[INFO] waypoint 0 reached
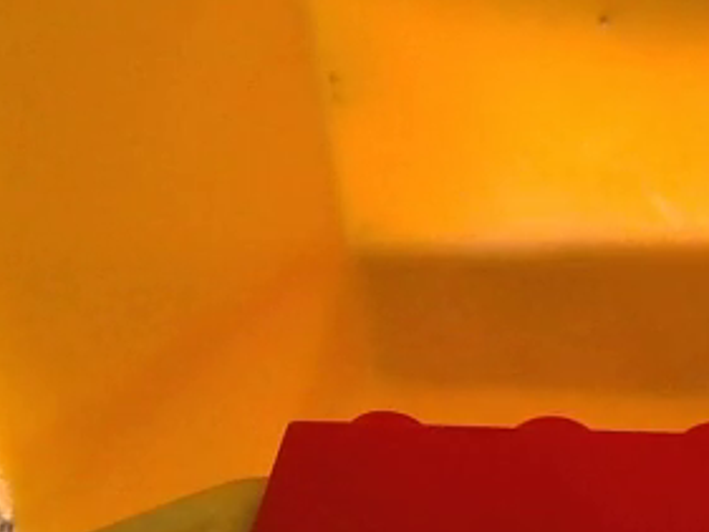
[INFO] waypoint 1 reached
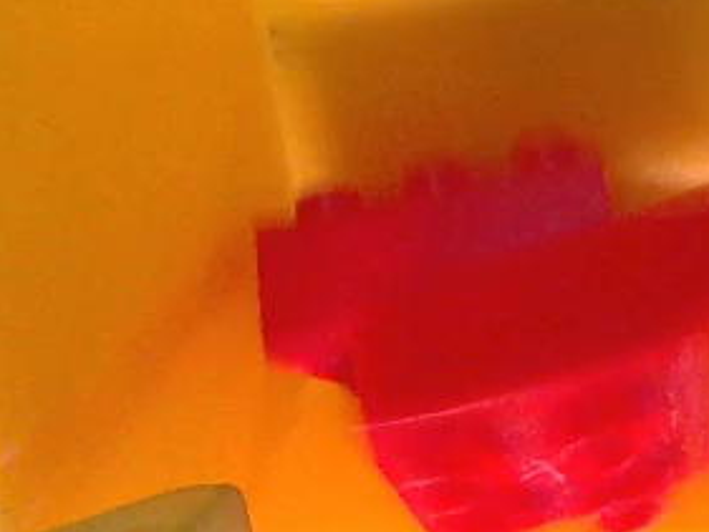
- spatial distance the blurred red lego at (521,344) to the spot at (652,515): 1.3 inches.
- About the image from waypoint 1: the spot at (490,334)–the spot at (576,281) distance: 0.4 inches.
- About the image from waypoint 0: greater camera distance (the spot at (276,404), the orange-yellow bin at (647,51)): The spot at (276,404).
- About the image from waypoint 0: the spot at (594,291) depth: 6.3 inches.
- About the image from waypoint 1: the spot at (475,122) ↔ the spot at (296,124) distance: 1.1 inches.
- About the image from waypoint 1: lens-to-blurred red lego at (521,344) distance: 4.3 inches.
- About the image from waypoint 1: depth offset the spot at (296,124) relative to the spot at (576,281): 2.0 inches.
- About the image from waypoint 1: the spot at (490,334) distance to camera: 4.4 inches.
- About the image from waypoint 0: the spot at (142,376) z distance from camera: 5.3 inches.
